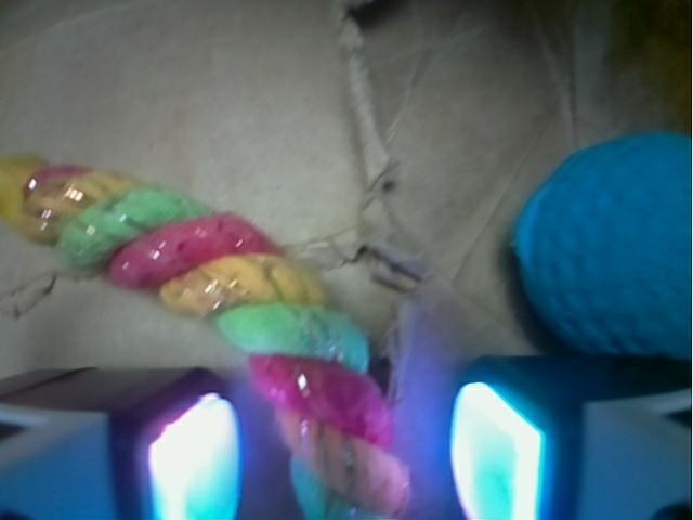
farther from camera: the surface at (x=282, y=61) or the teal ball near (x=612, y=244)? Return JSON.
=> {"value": "surface at (x=282, y=61)"}
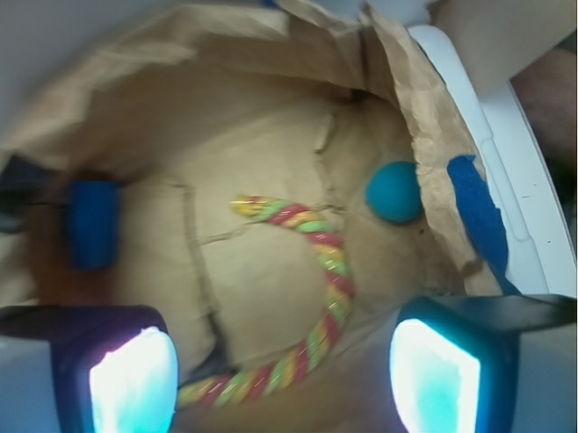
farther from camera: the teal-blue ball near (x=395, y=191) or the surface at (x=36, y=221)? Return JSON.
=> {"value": "teal-blue ball near (x=395, y=191)"}
